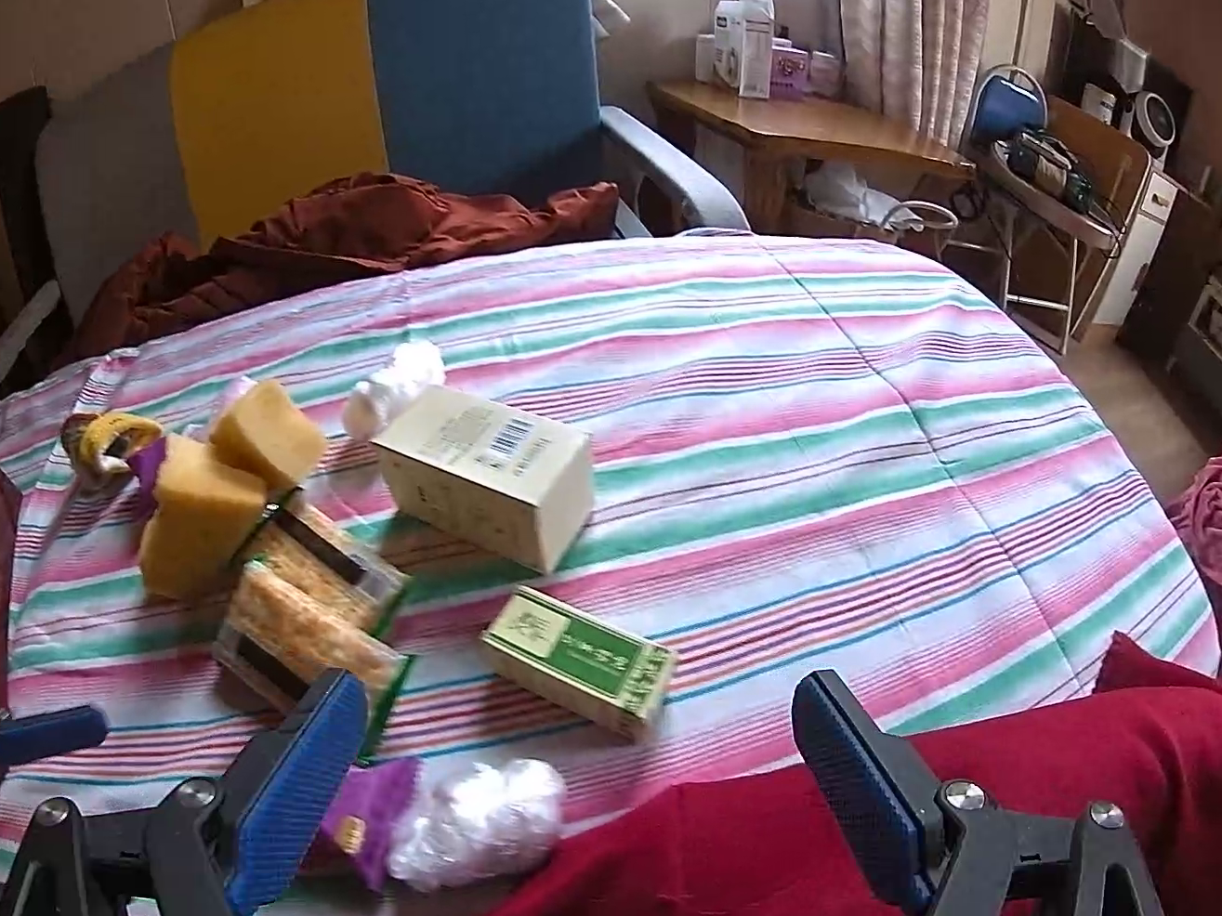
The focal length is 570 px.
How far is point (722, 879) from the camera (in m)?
0.127
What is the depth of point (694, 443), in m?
0.318
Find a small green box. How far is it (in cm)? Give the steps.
Location: (568, 657)
Opposite edges: (492, 623), (663, 699)
Size in pixels = sqrt((663 - 492)^2 + (699 - 623)^2) = 187 px
Actual size: about 7.2 cm
Depth = focal length * actual size / size in pixels = 570 * 7.2 / 187 = 21.9 cm
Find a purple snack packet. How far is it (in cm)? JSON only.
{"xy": [356, 829], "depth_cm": 17.0}
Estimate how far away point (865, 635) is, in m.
0.238
